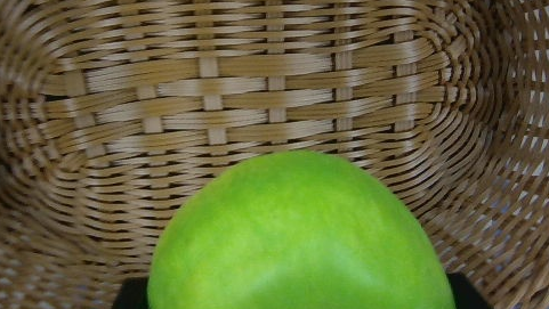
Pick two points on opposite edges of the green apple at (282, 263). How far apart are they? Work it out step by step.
Actual span ≈ 7.7 cm
Opposite edges: (152, 263), (439, 263)
Span in the image = 439 - 152 = 287 px
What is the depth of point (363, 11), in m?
0.265
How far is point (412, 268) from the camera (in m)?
0.131
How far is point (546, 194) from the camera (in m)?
0.264
